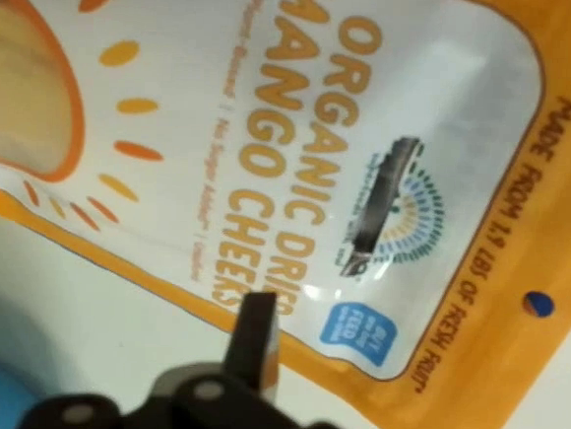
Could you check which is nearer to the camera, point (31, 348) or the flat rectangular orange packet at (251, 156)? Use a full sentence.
Out of point (31, 348) and the flat rectangular orange packet at (251, 156), closest to the camera is the flat rectangular orange packet at (251, 156).

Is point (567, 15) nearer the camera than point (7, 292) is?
Yes.

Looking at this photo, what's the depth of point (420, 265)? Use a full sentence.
The camera is separated from point (420, 265) by 18.4 centimetres.

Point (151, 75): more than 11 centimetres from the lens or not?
Yes.

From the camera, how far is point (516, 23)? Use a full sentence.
Along the camera's viewing axis, point (516, 23) is 14.5 centimetres out.

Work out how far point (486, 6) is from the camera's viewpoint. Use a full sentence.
Measured from the camera, point (486, 6) is 14.6 centimetres away.

